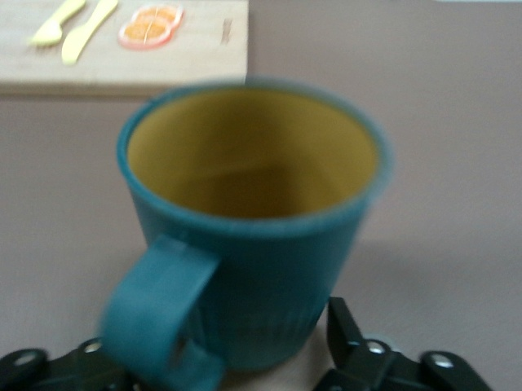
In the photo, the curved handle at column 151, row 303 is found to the left of the gripper.
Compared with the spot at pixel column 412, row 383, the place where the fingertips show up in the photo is higher.
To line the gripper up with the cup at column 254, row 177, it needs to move 7 millimeters to the right.
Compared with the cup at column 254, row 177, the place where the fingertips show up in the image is lower.
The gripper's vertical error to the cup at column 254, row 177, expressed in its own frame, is 74 millimeters up.
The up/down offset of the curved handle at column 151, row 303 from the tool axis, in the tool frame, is 49 millimeters up.
